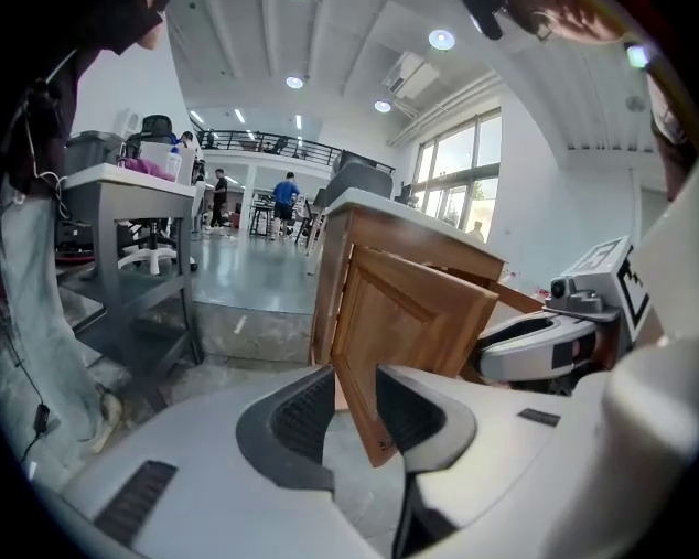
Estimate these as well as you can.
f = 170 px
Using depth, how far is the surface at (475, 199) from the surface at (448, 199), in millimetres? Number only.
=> 868
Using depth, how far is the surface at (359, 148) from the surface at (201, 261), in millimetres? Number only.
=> 6912
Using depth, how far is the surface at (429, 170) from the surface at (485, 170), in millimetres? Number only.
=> 2252
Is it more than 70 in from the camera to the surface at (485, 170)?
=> yes
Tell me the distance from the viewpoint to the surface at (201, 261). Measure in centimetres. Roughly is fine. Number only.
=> 114
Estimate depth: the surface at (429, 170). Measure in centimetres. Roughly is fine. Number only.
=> 457
